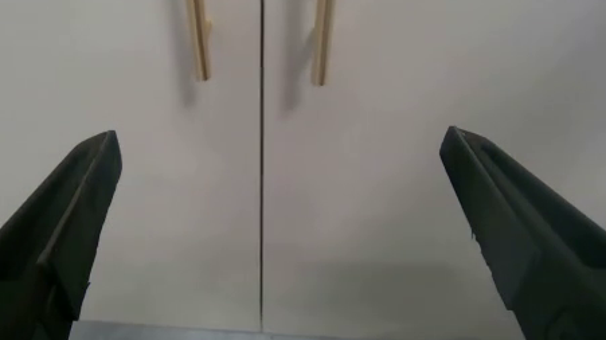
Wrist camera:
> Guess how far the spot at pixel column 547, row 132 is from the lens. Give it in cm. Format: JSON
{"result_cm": 36.1}
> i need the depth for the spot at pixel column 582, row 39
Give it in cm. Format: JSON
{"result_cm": 30.3}
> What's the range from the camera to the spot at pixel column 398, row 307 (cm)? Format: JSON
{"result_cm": 57.3}
